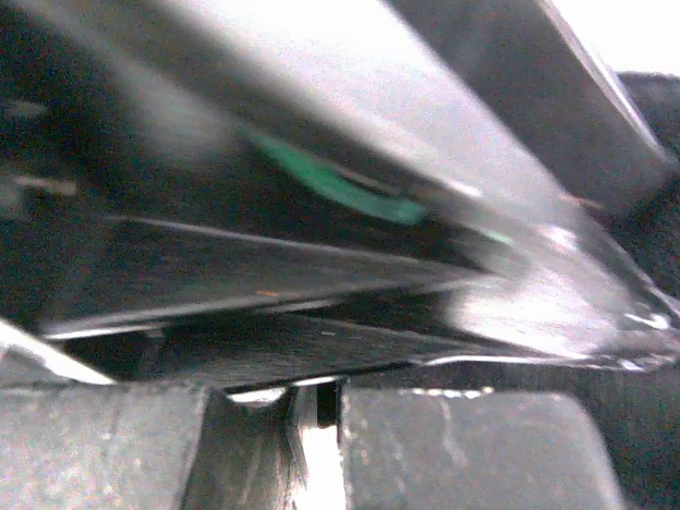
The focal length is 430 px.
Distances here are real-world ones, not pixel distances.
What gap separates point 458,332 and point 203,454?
3.9 cm

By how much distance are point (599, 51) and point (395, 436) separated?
0.278 ft

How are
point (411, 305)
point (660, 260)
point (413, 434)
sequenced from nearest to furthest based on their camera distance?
point (413, 434) → point (411, 305) → point (660, 260)

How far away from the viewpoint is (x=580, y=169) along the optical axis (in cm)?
7.2

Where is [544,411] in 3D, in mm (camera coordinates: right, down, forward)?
(16, 12, 32)

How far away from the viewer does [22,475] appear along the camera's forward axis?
0.03 meters

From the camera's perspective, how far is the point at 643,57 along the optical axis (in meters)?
0.07

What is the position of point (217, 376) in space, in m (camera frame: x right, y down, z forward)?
(-0.019, 0.019, 0.067)

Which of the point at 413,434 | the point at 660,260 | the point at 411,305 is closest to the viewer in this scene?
the point at 413,434

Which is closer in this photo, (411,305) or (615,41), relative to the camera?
(411,305)

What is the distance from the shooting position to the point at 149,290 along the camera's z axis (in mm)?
49

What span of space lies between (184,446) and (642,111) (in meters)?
0.09

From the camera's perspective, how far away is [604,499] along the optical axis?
0.092 ft

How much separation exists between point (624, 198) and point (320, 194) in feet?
0.20

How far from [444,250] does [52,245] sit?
4.4 cm

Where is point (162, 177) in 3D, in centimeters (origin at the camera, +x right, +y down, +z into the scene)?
(-1.9, -0.8, 4.7)

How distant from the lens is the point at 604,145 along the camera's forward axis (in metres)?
0.07

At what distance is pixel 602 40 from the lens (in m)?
0.08

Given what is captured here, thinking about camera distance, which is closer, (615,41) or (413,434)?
(413,434)

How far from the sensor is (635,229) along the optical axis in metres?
0.08

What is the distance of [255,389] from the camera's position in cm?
7.0

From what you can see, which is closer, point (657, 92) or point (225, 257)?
point (225, 257)
